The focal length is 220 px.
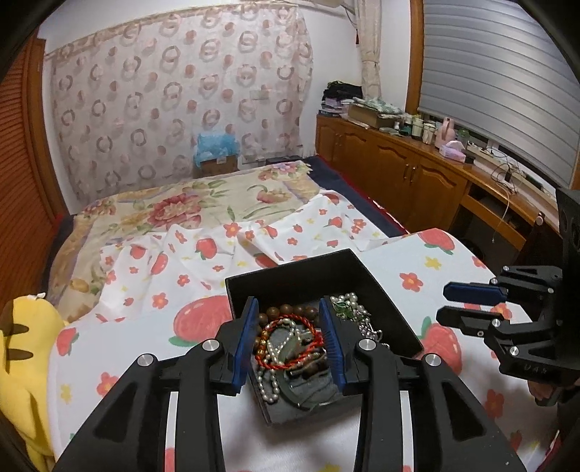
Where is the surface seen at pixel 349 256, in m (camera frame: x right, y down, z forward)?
(0.060, 0.010, 0.222)

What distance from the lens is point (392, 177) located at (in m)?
1.377

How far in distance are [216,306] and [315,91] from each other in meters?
2.179

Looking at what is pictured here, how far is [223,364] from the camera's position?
0.069m

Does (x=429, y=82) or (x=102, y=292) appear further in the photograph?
(x=429, y=82)

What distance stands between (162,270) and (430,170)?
55.15 inches

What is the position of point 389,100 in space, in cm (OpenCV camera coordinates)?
(88.7, -130.1, 151.7)

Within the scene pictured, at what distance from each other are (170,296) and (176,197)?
69.3cm

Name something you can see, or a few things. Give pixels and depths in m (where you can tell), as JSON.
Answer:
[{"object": "yellow plush toy", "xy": [25, 345]}, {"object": "red cord bracelet", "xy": [290, 348]}, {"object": "black open box", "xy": [307, 271], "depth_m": 0.217}]

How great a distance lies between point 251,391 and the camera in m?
0.164

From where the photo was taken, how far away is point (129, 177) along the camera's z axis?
4.860ft

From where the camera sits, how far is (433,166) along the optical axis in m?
1.050

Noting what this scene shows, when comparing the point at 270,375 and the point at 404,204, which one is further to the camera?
the point at 404,204

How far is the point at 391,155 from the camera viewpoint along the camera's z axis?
1.320 metres

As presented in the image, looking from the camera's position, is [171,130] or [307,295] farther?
[171,130]

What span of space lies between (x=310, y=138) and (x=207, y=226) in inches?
65.30

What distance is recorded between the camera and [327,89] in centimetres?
171.4

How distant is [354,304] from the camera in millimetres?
211
